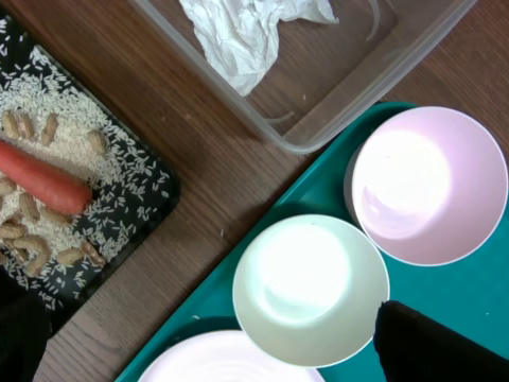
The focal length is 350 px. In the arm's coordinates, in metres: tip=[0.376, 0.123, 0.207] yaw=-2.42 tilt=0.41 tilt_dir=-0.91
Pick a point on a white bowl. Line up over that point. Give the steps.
White bowl: at (312, 276)
Where the gripper would land: (205, 218)
Offset right in the image ≈ 0.092 m
Offset up in the image ≈ -0.047 m
Image right, in the arm's axes = (cos(yaw), sin(yaw)) = (cos(-2.42), sin(-2.42)) = (-0.751, -0.661)
Image up, in the arm's axes = (-sin(yaw), cos(yaw)) = (0.661, -0.751)
Move = offset right * image right + offset up * image up = 0.092 * (-0.751, -0.661) + (-0.047) * (0.661, -0.751) = (-0.100, -0.026) m
Goal = tip + move = (0.376, 0.123) + (-0.100, -0.026) = (0.276, 0.097) m
Length of the move = sqrt((-0.100)^2 + (-0.026)^2) = 0.103 m
Already lined up (within 0.02 m)? 0.103 >= 0.02, so no
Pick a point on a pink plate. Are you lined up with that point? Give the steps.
Pink plate: at (217, 356)
Where the gripper would land: (205, 218)
Offset right in the image ≈ 0.011 m
Offset up in the image ≈ -0.122 m
Image right, in the arm's axes = (cos(yaw), sin(yaw)) = (cos(-2.42), sin(-2.42)) = (-0.751, -0.661)
Image up, in the arm's axes = (-sin(yaw), cos(yaw)) = (0.661, -0.751)
Move = offset right * image right + offset up * image up = 0.011 * (-0.751, -0.661) + (-0.122) * (0.661, -0.751) = (-0.089, 0.084) m
Goal = tip + move = (0.376, 0.123) + (-0.089, 0.084) = (0.287, 0.207) m
Length of the move = sqrt((-0.089)^2 + 0.084^2) = 0.122 m
Lined up (within 0.02 m)? 0.122 >= 0.02, so no
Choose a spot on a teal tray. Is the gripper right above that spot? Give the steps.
Teal tray: at (484, 295)
Where the gripper would land: (205, 218)
Offset right in the image ≈ 0.252 m
Offset up in the image ≈ -0.067 m
Image right, in the arm's axes = (cos(yaw), sin(yaw)) = (cos(-2.42), sin(-2.42)) = (-0.751, -0.661)
Image up, in the arm's axes = (-sin(yaw), cos(yaw)) = (0.661, -0.751)
Move = offset right * image right + offset up * image up = 0.252 * (-0.751, -0.661) + (-0.067) * (0.661, -0.751) = (-0.234, -0.116) m
Goal = tip + move = (0.376, 0.123) + (-0.234, -0.116) = (0.142, 0.007) m
Length of the move = sqrt((-0.234)^2 + (-0.116)^2) = 0.261 m
Lined up (within 0.02 m)? 0.261 >= 0.02, so no
